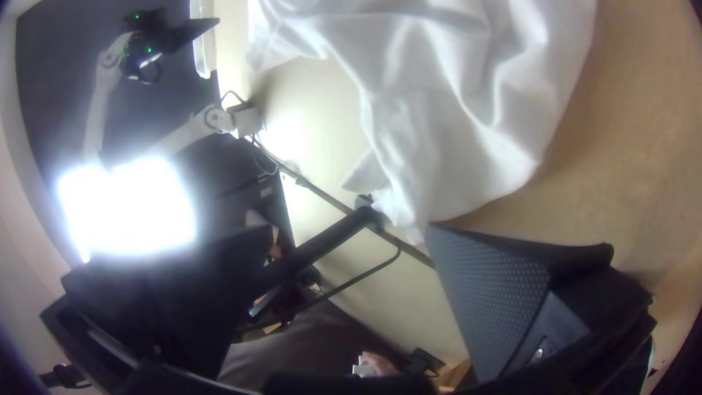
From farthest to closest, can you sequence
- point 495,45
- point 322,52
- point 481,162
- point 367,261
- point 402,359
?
point 402,359 → point 367,261 → point 322,52 → point 481,162 → point 495,45

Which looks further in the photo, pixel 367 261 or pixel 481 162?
pixel 367 261

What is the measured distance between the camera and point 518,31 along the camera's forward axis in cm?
13.7

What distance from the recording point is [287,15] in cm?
31.0

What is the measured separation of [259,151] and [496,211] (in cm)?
50.6

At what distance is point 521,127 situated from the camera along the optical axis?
0.509 feet

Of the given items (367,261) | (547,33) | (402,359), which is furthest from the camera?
(402,359)

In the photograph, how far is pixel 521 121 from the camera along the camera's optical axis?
154 millimetres

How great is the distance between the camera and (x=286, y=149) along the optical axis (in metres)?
0.47

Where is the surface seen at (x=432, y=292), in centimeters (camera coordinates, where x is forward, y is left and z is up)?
(31.8, -11.7, -18.1)

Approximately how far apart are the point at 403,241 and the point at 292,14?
0.35 m

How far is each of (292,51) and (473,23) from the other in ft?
0.84

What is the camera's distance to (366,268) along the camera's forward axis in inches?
16.61

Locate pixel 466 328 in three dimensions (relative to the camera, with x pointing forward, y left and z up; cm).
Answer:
(7.1, -4.2, -5.9)

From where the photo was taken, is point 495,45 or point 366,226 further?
point 366,226

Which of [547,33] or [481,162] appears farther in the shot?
[481,162]

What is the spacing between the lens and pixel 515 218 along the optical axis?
0.641 ft

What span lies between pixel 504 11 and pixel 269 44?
359 mm

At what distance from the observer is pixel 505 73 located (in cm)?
15.2

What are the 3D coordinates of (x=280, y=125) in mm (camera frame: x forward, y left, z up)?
(451, 133, 79)

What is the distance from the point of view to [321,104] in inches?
13.42

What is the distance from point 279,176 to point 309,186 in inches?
4.93

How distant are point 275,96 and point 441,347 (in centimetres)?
55.0
